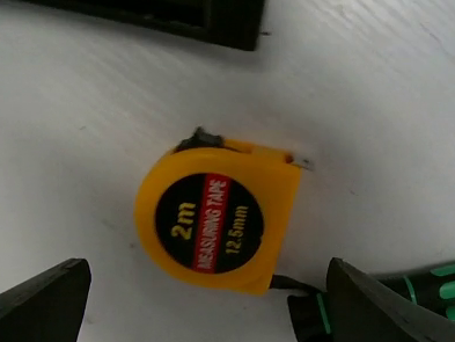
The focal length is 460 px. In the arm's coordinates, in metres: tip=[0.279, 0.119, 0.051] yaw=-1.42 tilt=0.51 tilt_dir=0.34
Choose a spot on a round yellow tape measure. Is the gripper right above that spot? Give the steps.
Round yellow tape measure: at (217, 217)
Where the gripper would land: (214, 246)
Gap right in the image ≈ 0.002 m
Gap up in the image ≈ 0.011 m
Image right, in the arm's axes = (cos(yaw), sin(yaw)) = (cos(-1.42), sin(-1.42)) = (0.150, -0.989)
Image up, in the arm's axes = (-sin(yaw), cos(yaw)) = (0.989, 0.150)
Move = gap right × image right + gap up × image up = 0.002 × (0.150, -0.989) + 0.011 × (0.989, 0.150) = (0.011, 0.000) m
Target = tip + move = (0.279, 0.119) + (0.011, 0.000) = (0.290, 0.119) m
Length of the move = √(0.011² + 0.000²) = 0.011 m
Lined up (within 0.02 m)? 0.011 < 0.02, so yes
